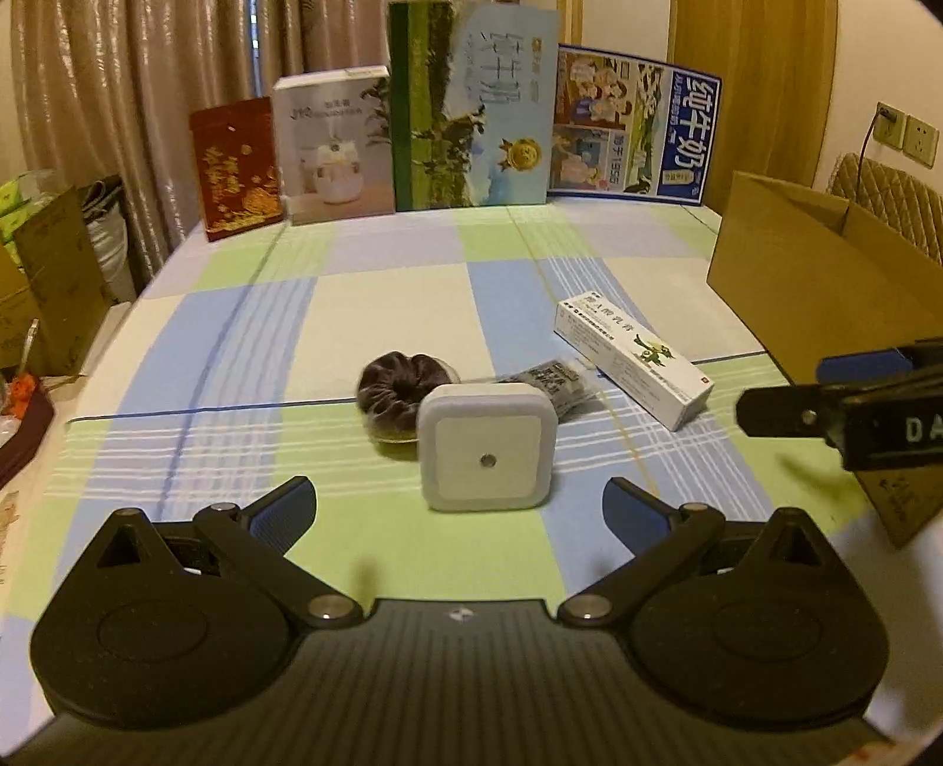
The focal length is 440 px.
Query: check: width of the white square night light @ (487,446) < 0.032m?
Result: nope
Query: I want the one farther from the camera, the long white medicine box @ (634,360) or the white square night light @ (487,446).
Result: long white medicine box
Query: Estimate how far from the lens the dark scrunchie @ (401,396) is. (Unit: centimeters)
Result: 25.2
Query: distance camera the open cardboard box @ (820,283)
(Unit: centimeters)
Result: 24.6
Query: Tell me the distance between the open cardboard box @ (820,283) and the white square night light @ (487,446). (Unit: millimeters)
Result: 283
